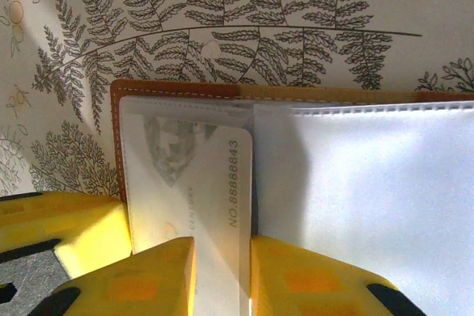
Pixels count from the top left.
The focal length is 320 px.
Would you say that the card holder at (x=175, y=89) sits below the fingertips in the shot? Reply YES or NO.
NO.
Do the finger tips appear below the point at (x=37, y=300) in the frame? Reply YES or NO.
NO.
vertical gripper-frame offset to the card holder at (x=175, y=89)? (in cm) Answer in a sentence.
In the end effector frame, the vertical misalignment between the approach axis and the card holder at (x=175, y=89) is 3.8 cm up.
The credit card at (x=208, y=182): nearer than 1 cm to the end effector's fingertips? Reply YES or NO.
NO
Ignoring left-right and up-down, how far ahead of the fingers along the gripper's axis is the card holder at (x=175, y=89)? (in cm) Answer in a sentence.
The forward distance from the fingertips along the gripper's axis to the card holder at (x=175, y=89) is 3.9 cm.
